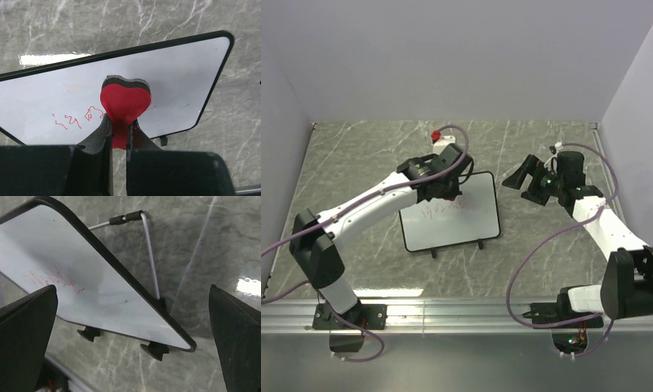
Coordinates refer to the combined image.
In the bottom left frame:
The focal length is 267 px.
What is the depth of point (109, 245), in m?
0.385
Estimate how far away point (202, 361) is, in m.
0.300
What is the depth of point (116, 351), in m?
0.415
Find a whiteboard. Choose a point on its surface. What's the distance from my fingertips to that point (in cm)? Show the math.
Where the fingertips would meet: pixel (131, 292), depth ≈ 14.9 cm
Whiteboard: pixel (55, 260), depth ≈ 25.0 cm
Ahead = object depth − fingertip depth = 25.0 − 14.9 = 10.1 cm
Right of the fingertips ≈ -7.6 cm
Down from the fingertips ≈ -1.7 cm
Distance = √(ahead² + right² + down²) = √(10.1² + (-7.6)² + (-1.7)²) = 12.8 cm
